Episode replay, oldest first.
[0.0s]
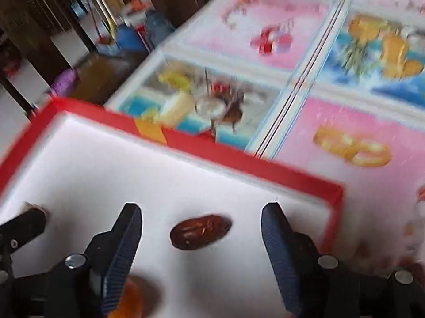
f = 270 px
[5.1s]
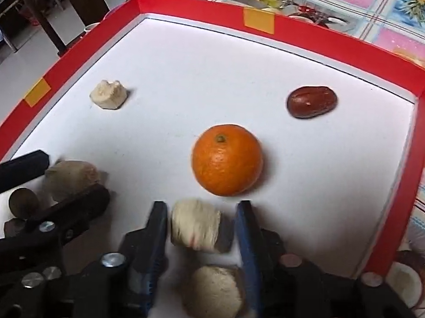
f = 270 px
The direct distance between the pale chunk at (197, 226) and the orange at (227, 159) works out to 3 centimetres.
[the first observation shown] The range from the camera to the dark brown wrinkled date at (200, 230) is 14 centimetres.
